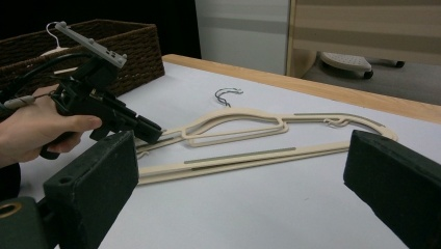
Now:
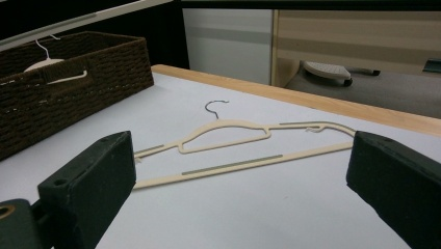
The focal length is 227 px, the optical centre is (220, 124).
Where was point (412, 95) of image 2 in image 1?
[440, 89]
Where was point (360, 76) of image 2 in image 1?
[382, 68]
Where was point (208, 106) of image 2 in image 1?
[221, 97]
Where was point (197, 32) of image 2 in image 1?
[209, 22]
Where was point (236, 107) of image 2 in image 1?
[250, 98]
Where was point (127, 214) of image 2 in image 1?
[132, 211]
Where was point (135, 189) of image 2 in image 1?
[140, 185]
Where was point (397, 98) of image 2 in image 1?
[423, 91]
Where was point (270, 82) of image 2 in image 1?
[286, 73]
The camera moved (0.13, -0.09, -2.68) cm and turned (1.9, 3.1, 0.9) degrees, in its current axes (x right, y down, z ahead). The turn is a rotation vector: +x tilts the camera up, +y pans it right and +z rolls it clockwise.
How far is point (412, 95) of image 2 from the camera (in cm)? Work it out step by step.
Same point in image 1: (440, 89)
Lens distortion: small
Corrected for the turn = (440, 89) rotated by (-1.9, -3.1, -0.9) degrees = (416, 95)
Disparity in x = 416 - 412 = 4 px, too small to triangulate
Estimated depth ~ 158.4 cm
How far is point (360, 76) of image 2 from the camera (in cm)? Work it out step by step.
Same point in image 1: (382, 68)
Lens distortion: small
Corrected for the turn = (382, 68) rotated by (-1.9, -3.1, -0.9) degrees = (362, 75)
Disparity in x = 362 - 360 = 2 px, too small to triangulate
Estimated depth ~ 190.2 cm
